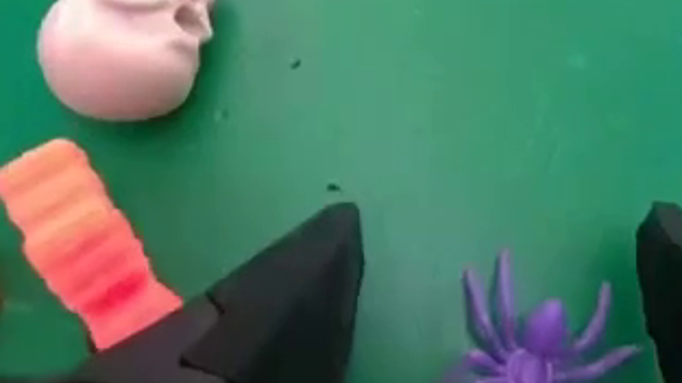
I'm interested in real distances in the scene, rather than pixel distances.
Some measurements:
1. What's the spatial distance between the spot at pixel (589, 51) and the spot at pixel (449, 96)?
Approximately 26 millimeters.
2. So how far is the spot at pixel (116, 75) from the spot at pixel (467, 336)?
Approximately 63 millimeters.
3. How far does the camera sit from the spot at pixel (463, 368)?
Approximately 103 millimeters.
4. Report the depth value at the spot at pixel (360, 33).
Approximately 117 millimeters.
5. What depth does the camera see the spot at pixel (116, 75) at?
Approximately 103 millimeters.
